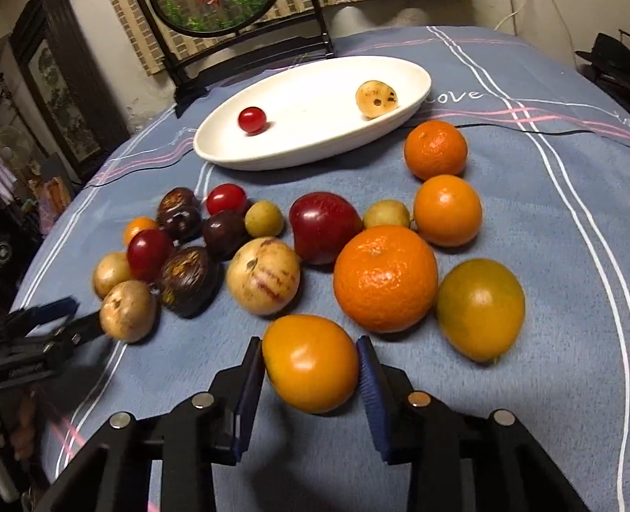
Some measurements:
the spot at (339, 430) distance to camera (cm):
10.3
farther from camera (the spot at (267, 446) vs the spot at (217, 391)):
spot at (267, 446)
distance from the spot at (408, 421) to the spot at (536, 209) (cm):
15.5
